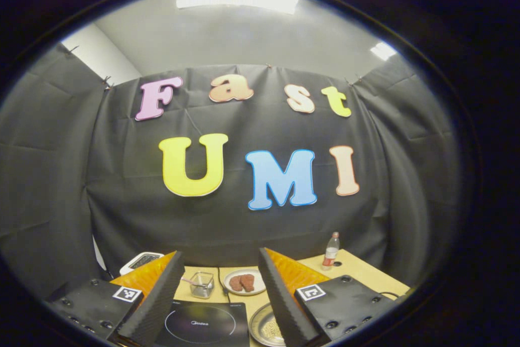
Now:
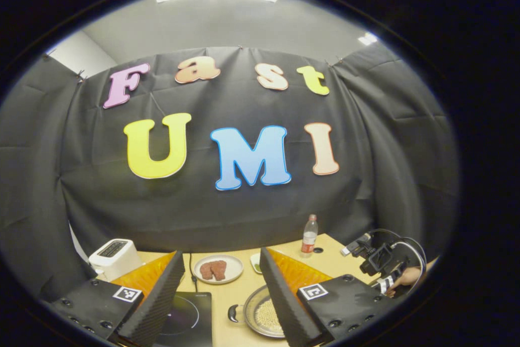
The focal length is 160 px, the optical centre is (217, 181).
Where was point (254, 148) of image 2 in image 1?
[285, 171]
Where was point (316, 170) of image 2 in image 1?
[339, 192]
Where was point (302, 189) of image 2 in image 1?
[326, 208]
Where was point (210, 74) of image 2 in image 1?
[243, 94]
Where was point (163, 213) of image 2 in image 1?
[196, 229]
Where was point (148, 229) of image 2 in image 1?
[179, 243]
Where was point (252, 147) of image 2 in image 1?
[283, 170]
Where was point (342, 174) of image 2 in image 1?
[361, 194]
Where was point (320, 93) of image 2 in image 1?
[343, 115]
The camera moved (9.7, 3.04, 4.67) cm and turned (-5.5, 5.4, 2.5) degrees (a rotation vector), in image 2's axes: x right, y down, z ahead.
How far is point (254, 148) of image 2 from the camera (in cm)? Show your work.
Match in image 1: (285, 171)
Lens distortion: too large to triangulate
Depth ≈ 76.3 cm
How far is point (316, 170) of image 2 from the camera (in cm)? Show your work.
Match in image 1: (339, 192)
Lens distortion: too large to triangulate
Depth ≈ 75.8 cm
